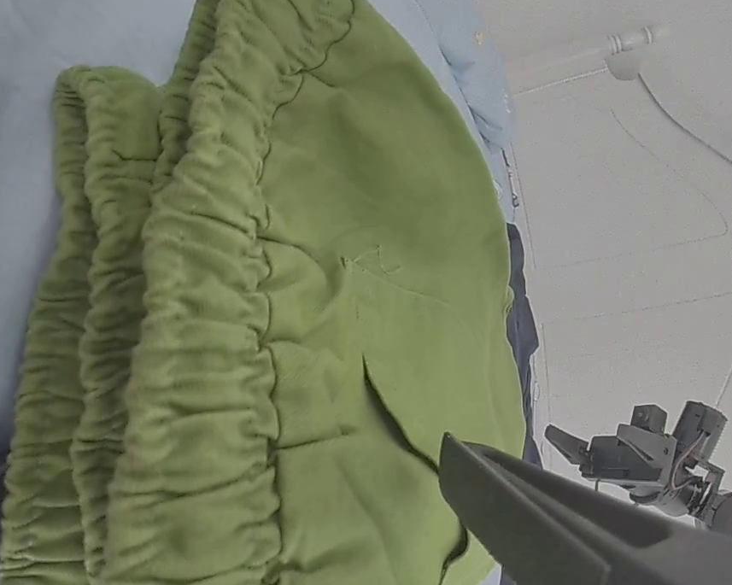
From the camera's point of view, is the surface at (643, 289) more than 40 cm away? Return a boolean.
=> True
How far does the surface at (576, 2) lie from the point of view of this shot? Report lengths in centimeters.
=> 133.3
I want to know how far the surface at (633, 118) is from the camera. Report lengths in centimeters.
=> 107.5
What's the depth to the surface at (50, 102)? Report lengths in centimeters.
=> 6.7
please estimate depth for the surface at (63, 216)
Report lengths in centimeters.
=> 6.7
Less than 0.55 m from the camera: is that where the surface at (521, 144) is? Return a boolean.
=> False
